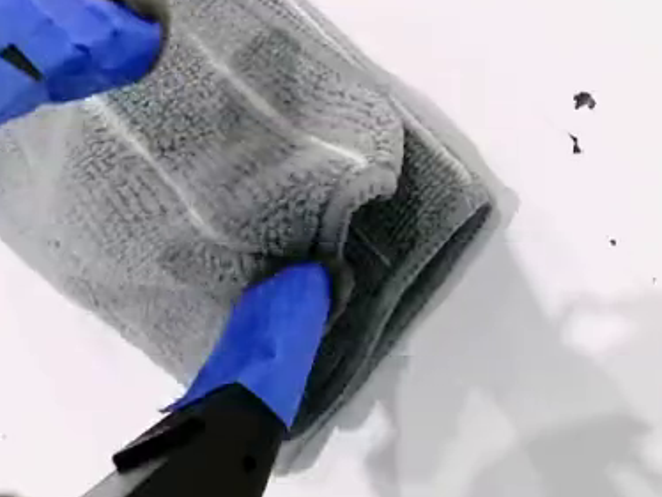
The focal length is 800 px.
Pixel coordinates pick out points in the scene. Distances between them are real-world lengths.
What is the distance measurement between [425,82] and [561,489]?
9.0cm

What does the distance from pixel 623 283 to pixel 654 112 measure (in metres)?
0.034

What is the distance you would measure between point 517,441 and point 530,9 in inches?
3.59

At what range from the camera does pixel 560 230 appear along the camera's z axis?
15.6 centimetres

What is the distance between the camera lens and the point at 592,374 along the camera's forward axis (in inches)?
6.44

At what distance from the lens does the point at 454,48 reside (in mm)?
155

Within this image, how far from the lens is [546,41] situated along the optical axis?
0.477 ft

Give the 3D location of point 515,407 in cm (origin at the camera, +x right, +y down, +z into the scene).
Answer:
(4.0, 3.4, 17.3)

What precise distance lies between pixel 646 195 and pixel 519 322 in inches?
1.51

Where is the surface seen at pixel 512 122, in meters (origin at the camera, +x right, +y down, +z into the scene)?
(0.036, -0.025, 0.154)

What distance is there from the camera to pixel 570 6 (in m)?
0.141

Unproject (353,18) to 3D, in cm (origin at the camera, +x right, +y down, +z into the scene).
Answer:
(0.5, -4.8, 16.4)

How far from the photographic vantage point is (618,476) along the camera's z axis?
0.165 m

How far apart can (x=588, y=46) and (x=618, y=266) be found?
43mm

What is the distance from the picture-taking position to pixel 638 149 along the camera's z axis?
0.144 metres

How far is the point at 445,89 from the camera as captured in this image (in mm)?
158

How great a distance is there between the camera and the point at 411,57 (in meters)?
0.160
